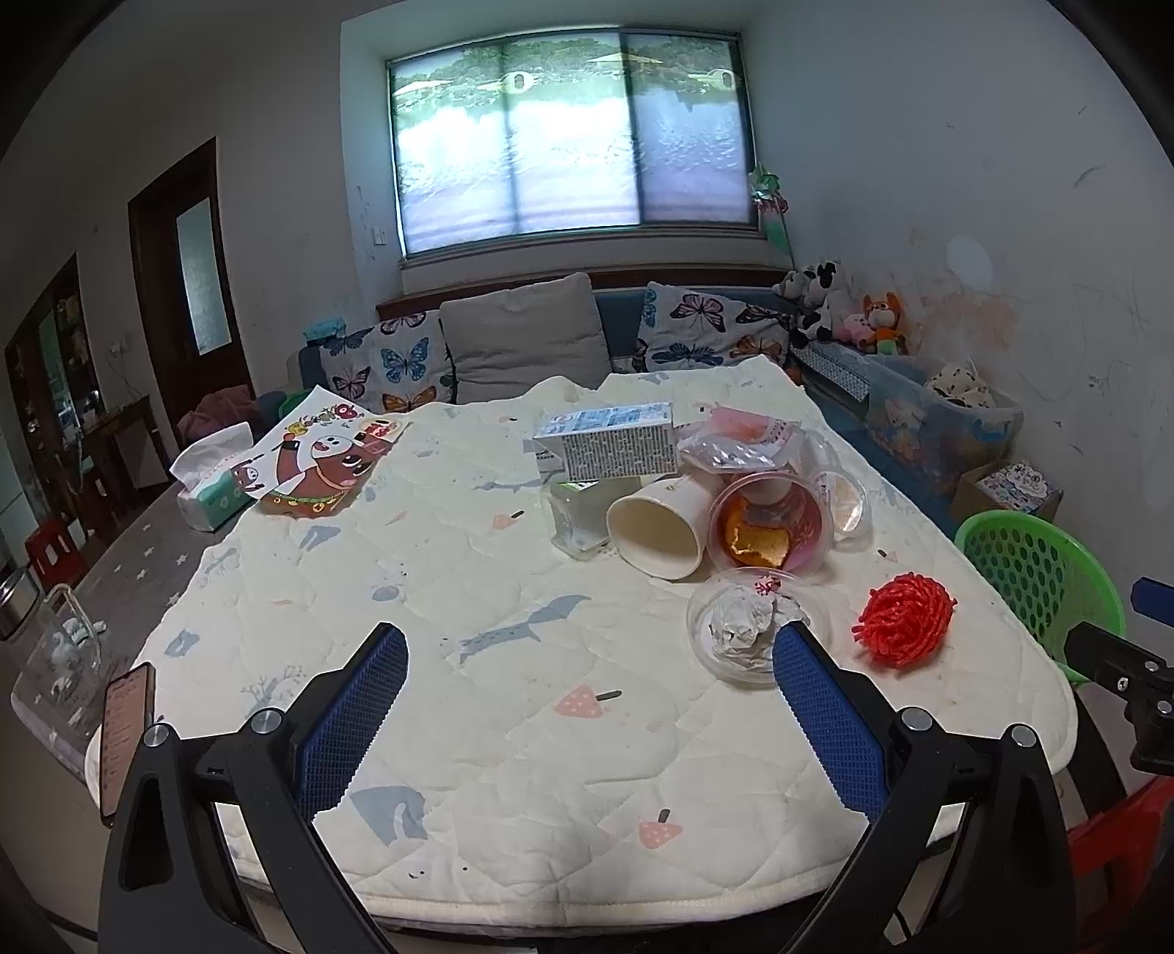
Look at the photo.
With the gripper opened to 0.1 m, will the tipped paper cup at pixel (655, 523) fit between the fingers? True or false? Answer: true
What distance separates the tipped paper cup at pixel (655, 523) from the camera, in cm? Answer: Depth: 31.9 cm.
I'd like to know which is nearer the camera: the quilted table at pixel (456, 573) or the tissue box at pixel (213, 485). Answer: The nearer one is the quilted table.
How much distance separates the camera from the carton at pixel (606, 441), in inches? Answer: Depth: 12.9 in.
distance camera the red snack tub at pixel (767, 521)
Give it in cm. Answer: It's 32.4 cm away.
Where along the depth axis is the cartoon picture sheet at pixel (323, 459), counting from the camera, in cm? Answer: Looks like 52.9 cm.
